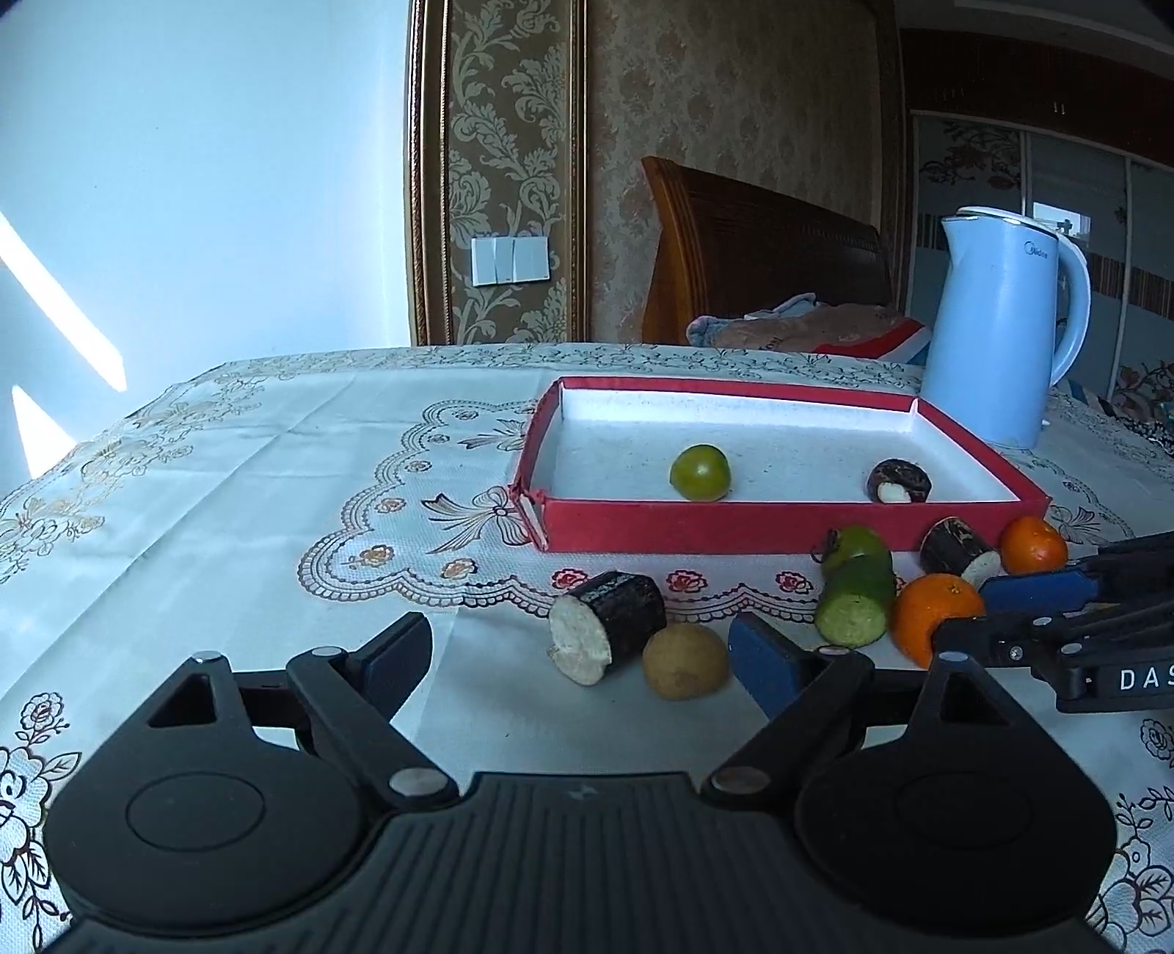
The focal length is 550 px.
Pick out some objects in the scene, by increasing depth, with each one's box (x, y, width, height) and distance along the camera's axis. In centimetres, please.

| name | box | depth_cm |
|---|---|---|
| brown potato | [642, 623, 87, 78] | 17.6 |
| black yam piece | [548, 571, 119, 114] | 18.3 |
| orange fruit | [889, 573, 96, 96] | 18.5 |
| green cucumber piece | [815, 552, 81, 97] | 19.3 |
| black yam piece | [919, 517, 83, 72] | 22.4 |
| orange fruit | [999, 516, 69, 59] | 22.5 |
| green round fruit | [822, 525, 70, 51] | 22.6 |
| black yam piece | [867, 458, 65, 45] | 29.0 |
| green round fruit | [669, 445, 63, 57] | 29.8 |
| red white box | [510, 376, 540, 179] | 36.9 |
| blue electric kettle | [921, 207, 169, 241] | 41.0 |
| white light switch | [471, 237, 26, 49] | 94.2 |
| white light switch | [493, 236, 22, 48] | 95.1 |
| white light switch | [512, 236, 38, 46] | 100.1 |
| wooden bed headboard | [641, 156, 252, 188] | 132.7 |

